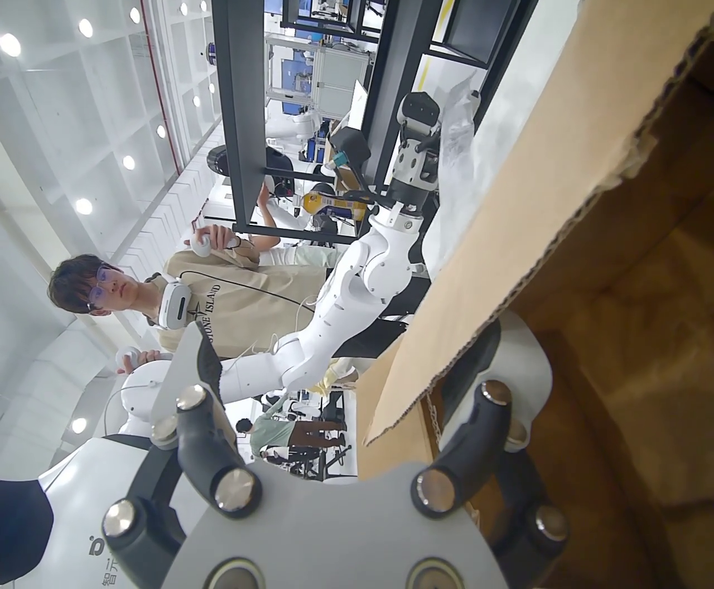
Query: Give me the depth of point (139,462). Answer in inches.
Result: 15 in
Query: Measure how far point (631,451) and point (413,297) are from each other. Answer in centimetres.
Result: 74 cm
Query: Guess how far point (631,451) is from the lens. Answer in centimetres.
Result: 19 cm
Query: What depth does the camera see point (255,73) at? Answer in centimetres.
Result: 60 cm
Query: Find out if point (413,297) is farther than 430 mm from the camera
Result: yes
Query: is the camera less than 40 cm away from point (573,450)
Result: yes
